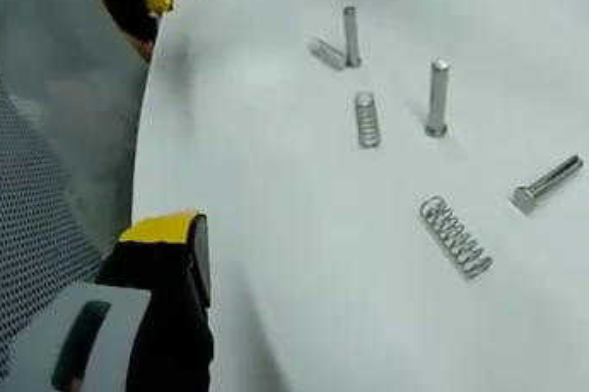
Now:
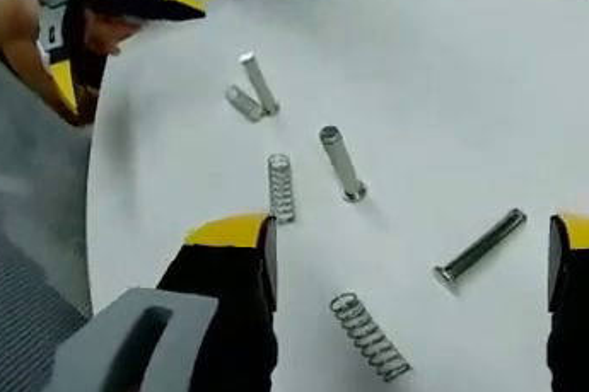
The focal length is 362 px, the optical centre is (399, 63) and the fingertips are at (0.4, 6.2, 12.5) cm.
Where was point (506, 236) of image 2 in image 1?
[568, 176]
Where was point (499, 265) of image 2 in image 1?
[562, 198]
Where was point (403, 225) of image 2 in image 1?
[480, 157]
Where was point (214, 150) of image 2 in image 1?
[295, 87]
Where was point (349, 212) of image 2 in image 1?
[430, 143]
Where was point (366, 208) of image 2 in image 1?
[446, 142]
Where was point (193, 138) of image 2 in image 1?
[272, 76]
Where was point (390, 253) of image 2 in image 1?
[470, 175]
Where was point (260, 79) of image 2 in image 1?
[353, 30]
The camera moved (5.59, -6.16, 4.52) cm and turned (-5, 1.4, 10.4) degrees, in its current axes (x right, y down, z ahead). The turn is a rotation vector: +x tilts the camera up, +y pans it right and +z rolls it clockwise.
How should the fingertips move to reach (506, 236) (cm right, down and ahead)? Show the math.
In image 1: (568, 176)
Lens distortion: too large to triangulate
Depth ≈ 17.9 cm
Right of the camera ≈ 5.9 cm
Down from the camera ≈ 9.6 cm
Offset = (right, down, depth) − fingertips = (5.9, 9.6, 17.9) − (0.4, 6.2, 12.5) = (5.5, 3.4, 5.4) cm
Between the fingers? no
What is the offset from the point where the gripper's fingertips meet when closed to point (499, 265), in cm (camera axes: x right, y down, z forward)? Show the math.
In image 1: (562, 198)
Lens distortion: too large to triangulate
Depth ≈ 16.6 cm
Right of the camera ≈ 5.3 cm
Down from the camera ≈ 10.8 cm
Offset = (right, down, depth) − fingertips = (5.3, 10.8, 16.6) − (0.4, 6.2, 12.5) = (4.9, 4.6, 4.1) cm
Between the fingers? no
